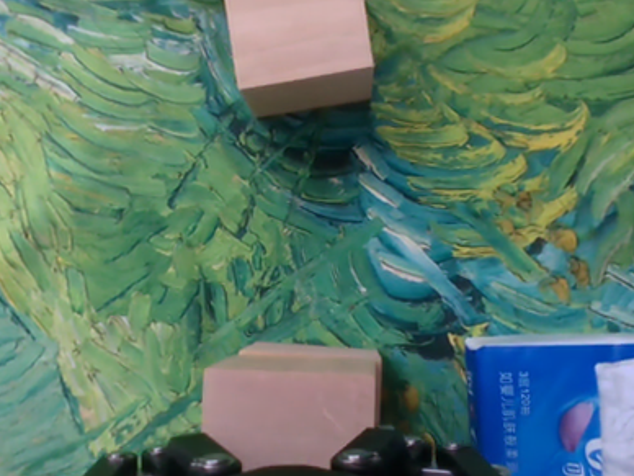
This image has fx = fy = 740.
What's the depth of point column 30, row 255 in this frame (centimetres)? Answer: 37.3
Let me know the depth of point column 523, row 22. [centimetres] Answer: 37.4
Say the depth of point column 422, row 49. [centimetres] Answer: 37.5
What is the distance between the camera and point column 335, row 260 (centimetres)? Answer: 36.7
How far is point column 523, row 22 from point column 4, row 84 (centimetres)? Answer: 26.8
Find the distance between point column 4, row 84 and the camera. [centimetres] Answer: 38.2
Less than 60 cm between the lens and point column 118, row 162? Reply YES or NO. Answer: YES
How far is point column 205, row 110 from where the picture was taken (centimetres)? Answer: 37.8
